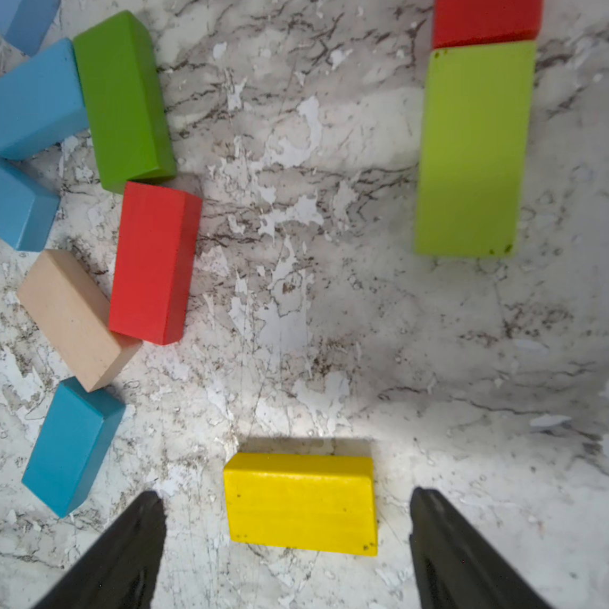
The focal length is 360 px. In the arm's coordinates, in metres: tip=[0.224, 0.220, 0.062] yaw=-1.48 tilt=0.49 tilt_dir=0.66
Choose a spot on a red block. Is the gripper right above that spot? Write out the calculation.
Red block: pixel (157, 236)
Spot straight below the gripper: (318, 431)
Error right in the picture ≈ -0.065 m
Error up in the picture ≈ 0.076 m
Picture right, in the arm's axes = (cos(yaw), sin(yaw)) = (cos(-1.48), sin(-1.48)) = (0.091, -0.996)
Picture up, in the arm's axes = (-sin(yaw), cos(yaw)) = (0.996, 0.091)
Move = error right · picture right + error up · picture up = -0.065 · (0.091, -0.996) + 0.076 · (0.996, 0.091) = (0.070, 0.072) m
Target = tip + move = (0.224, 0.220) + (0.070, 0.072) = (0.294, 0.292) m
Distance to move = √(0.070² + 0.072²) = 0.100 m
Lined up (within 0.02 m)? 0.100 ≥ 0.02, so no
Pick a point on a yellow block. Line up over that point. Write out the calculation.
Yellow block: pixel (299, 500)
Spot straight below the gripper: (318, 431)
Error right in the picture ≈ -0.005 m
Error up in the picture ≈ -0.021 m
Picture right, in the arm's axes = (cos(yaw), sin(yaw)) = (cos(-1.48), sin(-1.48)) = (0.091, -0.996)
Picture up, in the arm's axes = (-sin(yaw), cos(yaw)) = (0.996, 0.091)
Move = error right · picture right + error up · picture up = -0.005 · (0.091, -0.996) + (-0.021) · (0.996, 0.091) = (-0.021, 0.003) m
Target = tip + move = (0.224, 0.220) + (-0.021, 0.003) = (0.203, 0.223) m
Distance to move = √((-0.021)² + 0.003²) = 0.021 m
Lined up to begin with (within 0.02 m)? 0.021 ≥ 0.02, so no
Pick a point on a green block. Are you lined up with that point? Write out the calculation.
Green block: pixel (480, 78)
Spot straight below the gripper: (318, 431)
Error right in the picture ≈ 0.052 m
Error up in the picture ≈ 0.118 m
Picture right, in the arm's axes = (cos(yaw), sin(yaw)) = (cos(-1.48), sin(-1.48)) = (0.091, -0.996)
Picture up, in the arm's axes = (-sin(yaw), cos(yaw)) = (0.996, 0.091)
Move = error right · picture right + error up · picture up = 0.052 · (0.091, -0.996) + 0.118 · (0.996, 0.091) = (0.122, -0.041) m
Target = tip + move = (0.224, 0.220) + (0.122, -0.041) = (0.346, 0.179) m
Distance to move = √(0.122² + (-0.041)²) = 0.129 m
Lined up (within 0.02 m)? 0.129 ≥ 0.02, so no
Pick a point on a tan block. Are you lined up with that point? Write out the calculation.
Tan block: pixel (61, 298)
Spot straight below the gripper: (318, 431)
Error right in the picture ≈ -0.118 m
Error up in the picture ≈ 0.052 m
Picture right, in the arm's axes = (cos(yaw), sin(yaw)) = (cos(-1.48), sin(-1.48)) = (0.091, -0.996)
Picture up, in the arm's axes = (-sin(yaw), cos(yaw)) = (0.996, 0.091)
Move = error right · picture right + error up · picture up = -0.118 · (0.091, -0.996) + 0.052 · (0.996, 0.091) = (0.041, 0.122) m
Target = tip + move = (0.224, 0.220) + (0.041, 0.122) = (0.265, 0.342) m
Distance to move = √(0.041² + 0.122²) = 0.129 m
Lined up (within 0.02 m)? 0.129 ≥ 0.02, so no
